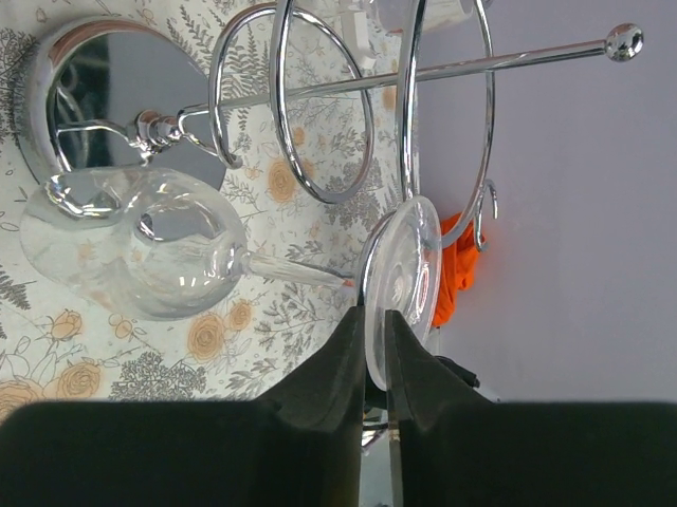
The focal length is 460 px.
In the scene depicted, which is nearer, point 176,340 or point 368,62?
point 176,340

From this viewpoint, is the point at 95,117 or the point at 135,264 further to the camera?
the point at 95,117

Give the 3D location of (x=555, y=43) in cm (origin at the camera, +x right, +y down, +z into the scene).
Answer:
(35.1, -34.0, 70.1)

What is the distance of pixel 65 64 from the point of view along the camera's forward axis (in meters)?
0.278

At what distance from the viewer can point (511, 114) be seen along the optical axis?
75.8 cm

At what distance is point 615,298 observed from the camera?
72.5cm

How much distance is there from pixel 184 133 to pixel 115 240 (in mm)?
139

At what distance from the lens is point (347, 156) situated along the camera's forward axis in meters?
0.583

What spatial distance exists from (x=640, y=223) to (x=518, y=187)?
0.203 meters

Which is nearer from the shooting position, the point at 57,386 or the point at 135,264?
the point at 135,264

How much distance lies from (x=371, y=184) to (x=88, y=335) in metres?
0.420

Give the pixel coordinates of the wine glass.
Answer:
[132, 249]

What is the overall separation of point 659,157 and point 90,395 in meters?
0.782

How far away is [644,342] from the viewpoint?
2.339ft

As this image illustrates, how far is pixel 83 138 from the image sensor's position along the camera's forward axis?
0.954 ft

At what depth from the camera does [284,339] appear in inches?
19.41

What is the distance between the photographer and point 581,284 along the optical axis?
2.462ft

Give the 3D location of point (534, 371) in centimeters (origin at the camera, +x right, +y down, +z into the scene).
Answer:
(37.3, 22.3, 82.5)
